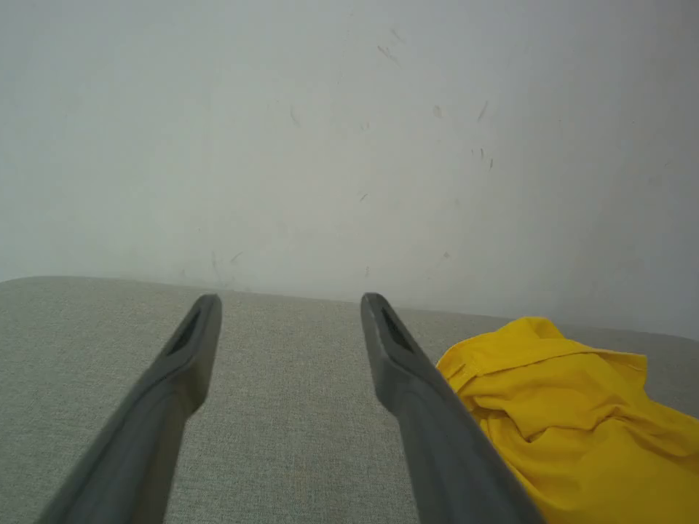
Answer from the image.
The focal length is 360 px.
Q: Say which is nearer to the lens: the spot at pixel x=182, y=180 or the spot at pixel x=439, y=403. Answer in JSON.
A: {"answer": "spot at pixel x=439, y=403"}
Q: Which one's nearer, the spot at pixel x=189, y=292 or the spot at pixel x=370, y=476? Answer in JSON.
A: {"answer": "spot at pixel x=370, y=476"}
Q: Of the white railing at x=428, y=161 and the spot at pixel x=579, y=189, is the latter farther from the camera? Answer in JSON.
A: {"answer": null}
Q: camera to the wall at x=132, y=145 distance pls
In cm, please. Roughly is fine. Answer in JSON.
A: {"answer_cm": 51}
